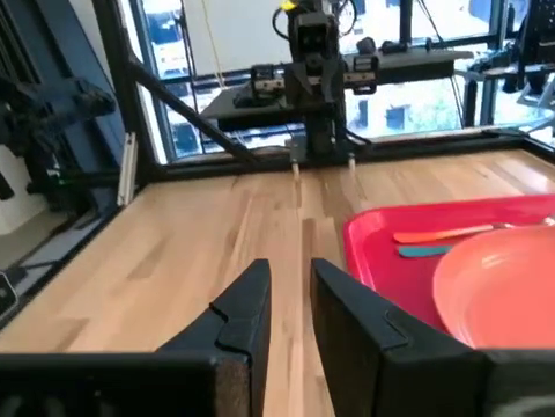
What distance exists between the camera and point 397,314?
7.3cm

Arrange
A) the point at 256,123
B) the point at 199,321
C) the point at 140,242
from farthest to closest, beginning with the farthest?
the point at 256,123, the point at 140,242, the point at 199,321

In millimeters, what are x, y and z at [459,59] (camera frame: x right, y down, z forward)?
(491, -403, 1038)

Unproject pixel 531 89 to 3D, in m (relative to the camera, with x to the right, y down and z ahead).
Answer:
(2.031, -0.952, 3.102)

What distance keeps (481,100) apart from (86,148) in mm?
2888

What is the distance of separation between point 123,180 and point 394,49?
1024 millimetres

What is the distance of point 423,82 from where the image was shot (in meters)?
1.091

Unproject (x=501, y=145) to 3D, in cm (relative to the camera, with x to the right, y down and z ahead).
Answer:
(42.0, -11.9, 72.5)

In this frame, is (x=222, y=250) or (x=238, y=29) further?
(x=238, y=29)

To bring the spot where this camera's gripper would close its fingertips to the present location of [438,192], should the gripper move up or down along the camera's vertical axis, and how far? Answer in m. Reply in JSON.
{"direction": "up", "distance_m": 0.042}

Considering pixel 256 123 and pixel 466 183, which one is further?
pixel 256 123

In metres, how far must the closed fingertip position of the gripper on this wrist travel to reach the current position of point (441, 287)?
0.250

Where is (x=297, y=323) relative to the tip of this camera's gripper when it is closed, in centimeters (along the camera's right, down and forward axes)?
(1.4, 8.7, 23.7)

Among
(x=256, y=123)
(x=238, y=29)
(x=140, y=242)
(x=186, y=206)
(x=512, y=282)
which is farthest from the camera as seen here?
(x=238, y=29)

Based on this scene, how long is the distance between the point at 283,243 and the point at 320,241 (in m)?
0.047

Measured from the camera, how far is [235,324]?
0.066 metres

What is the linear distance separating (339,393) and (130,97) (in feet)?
2.423

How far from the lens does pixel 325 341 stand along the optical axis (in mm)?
90

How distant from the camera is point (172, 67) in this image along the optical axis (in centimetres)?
338.0

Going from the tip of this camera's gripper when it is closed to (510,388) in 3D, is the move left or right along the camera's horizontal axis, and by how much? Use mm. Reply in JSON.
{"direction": "right", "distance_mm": 18}

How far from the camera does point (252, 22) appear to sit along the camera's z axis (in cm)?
311.4

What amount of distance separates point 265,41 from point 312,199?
2.924 meters

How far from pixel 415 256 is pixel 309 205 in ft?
0.669

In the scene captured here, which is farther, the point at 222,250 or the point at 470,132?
the point at 470,132

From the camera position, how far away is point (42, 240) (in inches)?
108.16

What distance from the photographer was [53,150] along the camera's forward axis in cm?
78.8

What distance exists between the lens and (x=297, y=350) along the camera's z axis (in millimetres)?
317
